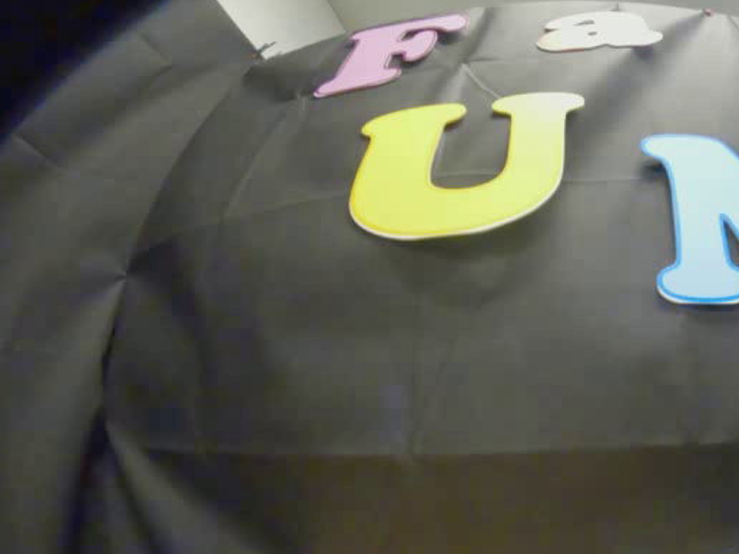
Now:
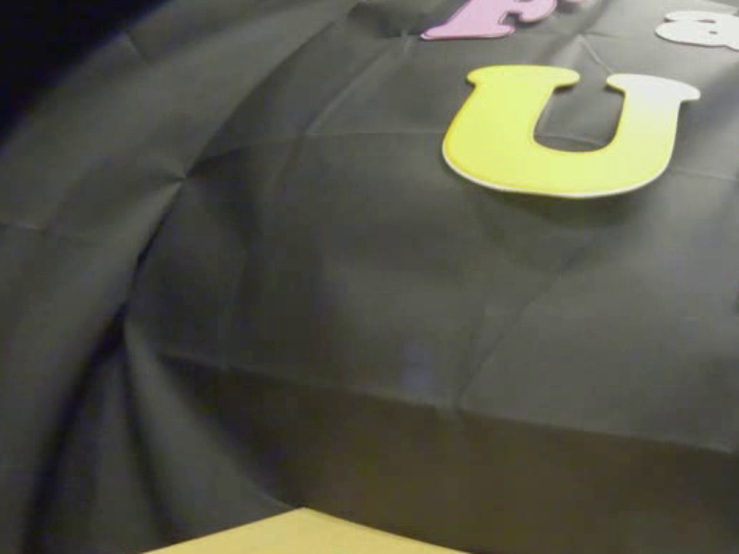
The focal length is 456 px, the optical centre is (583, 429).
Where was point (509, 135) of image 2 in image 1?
[408, 182]
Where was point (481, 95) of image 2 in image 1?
[377, 147]
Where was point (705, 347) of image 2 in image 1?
[633, 348]
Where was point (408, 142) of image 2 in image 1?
[318, 208]
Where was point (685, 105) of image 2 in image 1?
[571, 115]
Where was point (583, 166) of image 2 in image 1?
[482, 199]
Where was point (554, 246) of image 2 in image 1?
[470, 282]
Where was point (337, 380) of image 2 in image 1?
[303, 444]
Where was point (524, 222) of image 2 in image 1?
[438, 264]
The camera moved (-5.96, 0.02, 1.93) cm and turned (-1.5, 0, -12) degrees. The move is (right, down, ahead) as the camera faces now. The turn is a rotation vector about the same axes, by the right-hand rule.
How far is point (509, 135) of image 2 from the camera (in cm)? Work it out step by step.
Same point in image 1: (408, 182)
Lens distortion: too large to triangulate
Depth by eye: about 50.5 cm
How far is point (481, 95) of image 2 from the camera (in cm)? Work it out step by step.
Same point in image 1: (377, 147)
Lens distortion: too large to triangulate
Depth by eye: about 51.0 cm
